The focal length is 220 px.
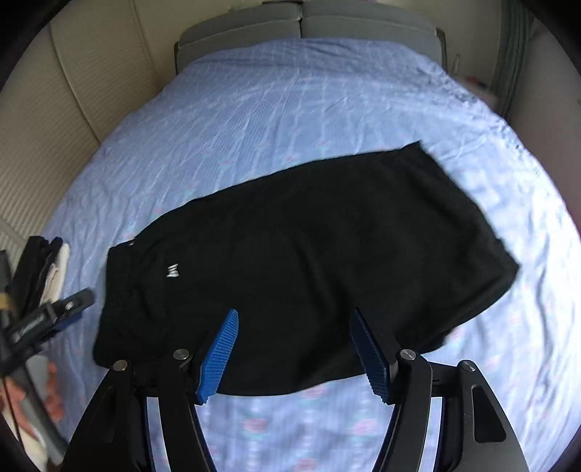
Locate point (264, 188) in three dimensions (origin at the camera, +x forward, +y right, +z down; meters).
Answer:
(0.283, -0.038, -0.079)

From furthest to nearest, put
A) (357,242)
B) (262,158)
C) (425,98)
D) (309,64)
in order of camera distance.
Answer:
1. (309,64)
2. (425,98)
3. (262,158)
4. (357,242)

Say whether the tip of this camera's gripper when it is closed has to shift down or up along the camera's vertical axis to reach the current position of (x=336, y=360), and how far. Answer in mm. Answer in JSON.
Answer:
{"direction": "down", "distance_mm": 58}

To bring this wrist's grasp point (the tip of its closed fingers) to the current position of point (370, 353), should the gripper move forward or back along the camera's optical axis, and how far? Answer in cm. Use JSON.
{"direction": "back", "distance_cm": 4.8}

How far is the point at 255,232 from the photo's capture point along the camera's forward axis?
25.0cm

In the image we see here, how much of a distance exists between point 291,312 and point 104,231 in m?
0.380

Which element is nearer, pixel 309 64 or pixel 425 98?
pixel 425 98

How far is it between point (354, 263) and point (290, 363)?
115 mm

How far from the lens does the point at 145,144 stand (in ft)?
1.487

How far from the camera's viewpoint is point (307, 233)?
0.245 meters

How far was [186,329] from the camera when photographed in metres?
0.188

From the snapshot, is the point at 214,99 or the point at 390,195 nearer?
the point at 390,195

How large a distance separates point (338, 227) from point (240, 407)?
21.7 cm

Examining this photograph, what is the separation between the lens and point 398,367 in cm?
6.7

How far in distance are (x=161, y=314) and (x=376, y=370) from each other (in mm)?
206

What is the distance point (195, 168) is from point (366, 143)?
0.295 m

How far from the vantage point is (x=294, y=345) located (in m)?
0.183

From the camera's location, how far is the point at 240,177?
31.4 centimetres

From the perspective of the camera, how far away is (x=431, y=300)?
18.7 cm

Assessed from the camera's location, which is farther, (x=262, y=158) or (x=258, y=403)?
(x=262, y=158)

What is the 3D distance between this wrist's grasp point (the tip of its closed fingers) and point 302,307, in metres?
0.074

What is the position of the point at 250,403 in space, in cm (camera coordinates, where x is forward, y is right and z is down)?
(17.6, -4.3, 14.8)

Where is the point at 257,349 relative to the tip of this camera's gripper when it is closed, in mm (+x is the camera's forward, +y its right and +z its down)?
(52, -33, 51)

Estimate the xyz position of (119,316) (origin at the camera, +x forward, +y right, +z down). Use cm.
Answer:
(19.0, -20.0, 7.6)

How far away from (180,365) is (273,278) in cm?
15.6

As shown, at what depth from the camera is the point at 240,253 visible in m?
0.237

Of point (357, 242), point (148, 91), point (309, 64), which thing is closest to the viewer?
point (357, 242)
